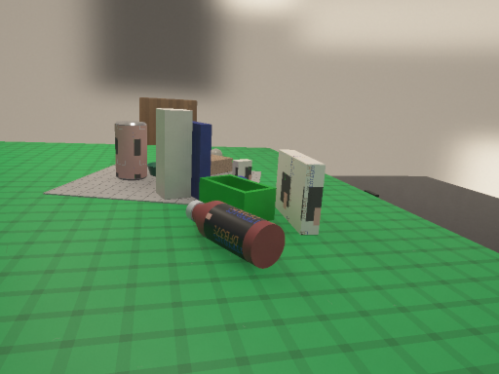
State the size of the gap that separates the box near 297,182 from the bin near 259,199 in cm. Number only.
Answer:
2.2
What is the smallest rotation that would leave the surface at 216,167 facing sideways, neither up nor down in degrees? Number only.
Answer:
0
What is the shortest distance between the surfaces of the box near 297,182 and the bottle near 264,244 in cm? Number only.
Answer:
8.6
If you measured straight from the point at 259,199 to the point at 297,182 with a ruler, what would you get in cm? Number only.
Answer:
6.2
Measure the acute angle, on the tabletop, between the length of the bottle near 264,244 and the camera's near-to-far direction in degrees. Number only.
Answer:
41
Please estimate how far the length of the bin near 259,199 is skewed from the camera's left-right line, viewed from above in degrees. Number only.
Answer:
49
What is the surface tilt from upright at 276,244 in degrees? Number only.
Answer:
0
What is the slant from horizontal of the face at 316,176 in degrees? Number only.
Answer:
90
